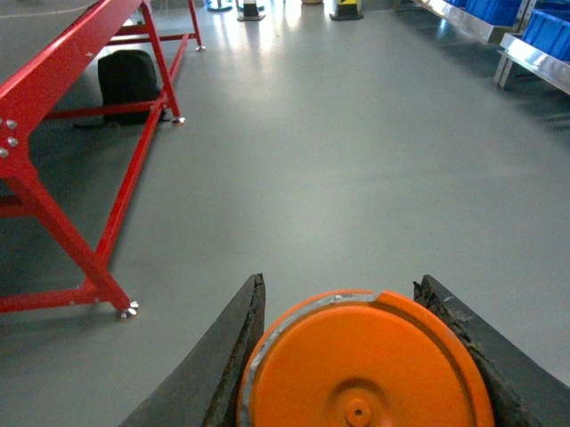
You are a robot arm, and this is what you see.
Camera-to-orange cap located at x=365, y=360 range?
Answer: ~6.5 cm
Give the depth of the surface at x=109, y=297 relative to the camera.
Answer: ~117.2 cm
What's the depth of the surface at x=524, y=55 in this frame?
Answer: ~200.8 cm
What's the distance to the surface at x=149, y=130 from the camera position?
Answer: ~196.1 cm
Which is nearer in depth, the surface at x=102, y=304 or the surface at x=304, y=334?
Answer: The surface at x=304, y=334
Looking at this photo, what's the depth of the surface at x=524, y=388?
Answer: ~6.1 cm
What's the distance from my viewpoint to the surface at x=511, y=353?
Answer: ~7.1 cm
